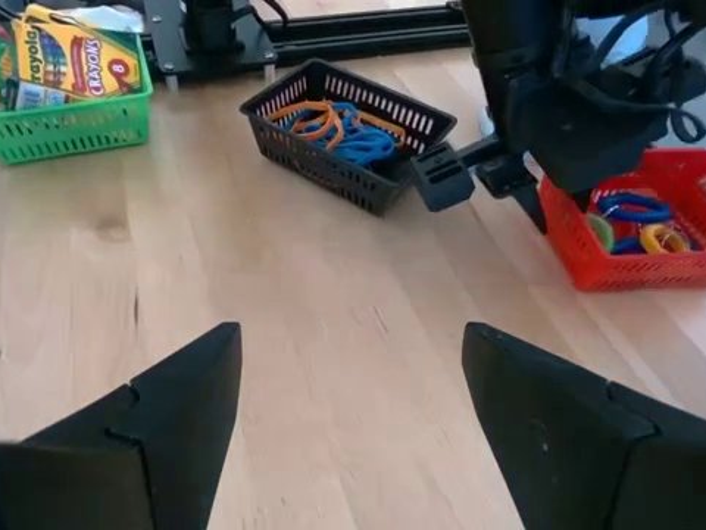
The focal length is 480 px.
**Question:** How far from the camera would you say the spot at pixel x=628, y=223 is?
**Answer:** 16.2 in

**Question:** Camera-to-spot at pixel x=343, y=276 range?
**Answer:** 14.5 in

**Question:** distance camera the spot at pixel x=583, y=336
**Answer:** 14.2 in

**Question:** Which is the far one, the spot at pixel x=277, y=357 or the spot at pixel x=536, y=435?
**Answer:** The spot at pixel x=277, y=357

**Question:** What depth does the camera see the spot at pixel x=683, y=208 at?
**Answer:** 17.5 in

